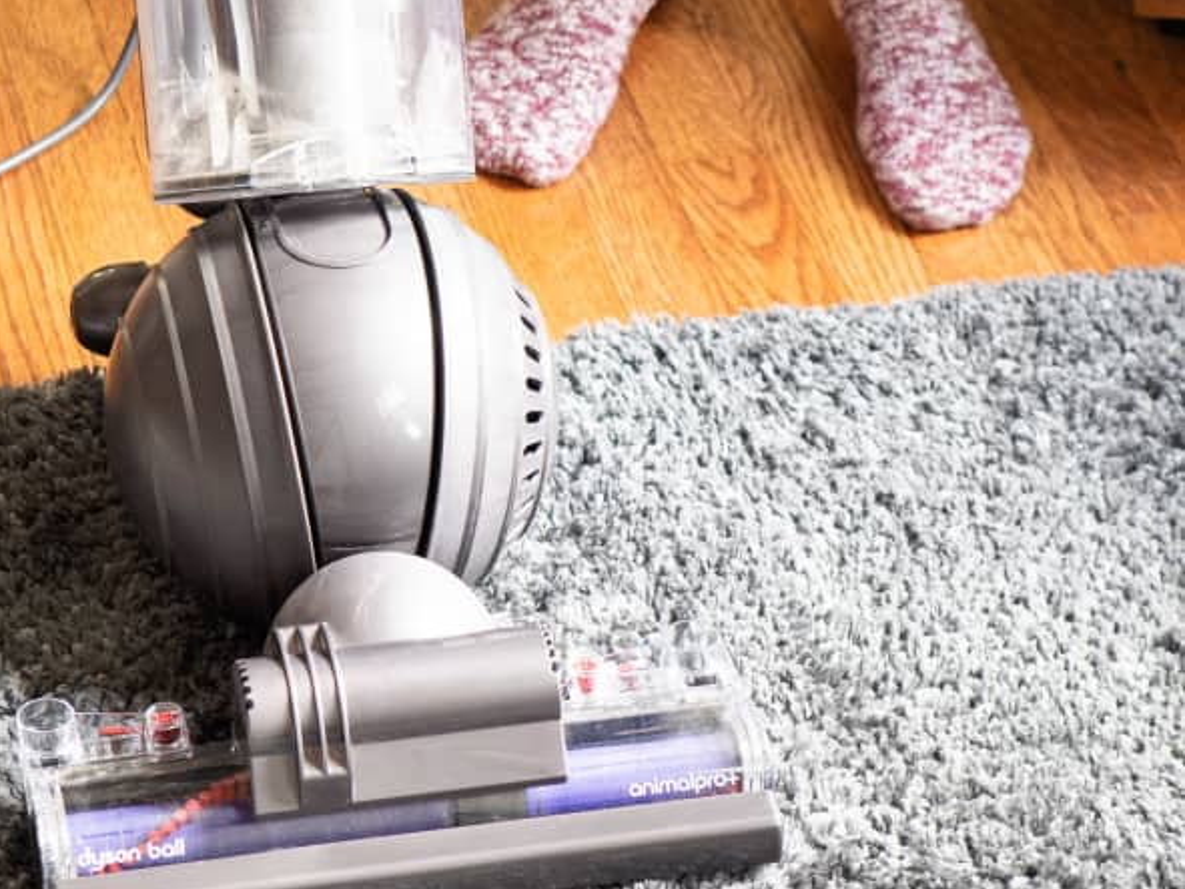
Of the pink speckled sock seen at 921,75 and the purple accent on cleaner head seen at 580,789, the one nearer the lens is the purple accent on cleaner head.
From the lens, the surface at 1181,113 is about 211 cm away.
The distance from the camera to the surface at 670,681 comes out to 158 cm.
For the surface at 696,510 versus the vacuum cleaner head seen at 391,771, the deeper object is the surface at 696,510.
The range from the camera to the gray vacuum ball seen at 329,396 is 159 cm.
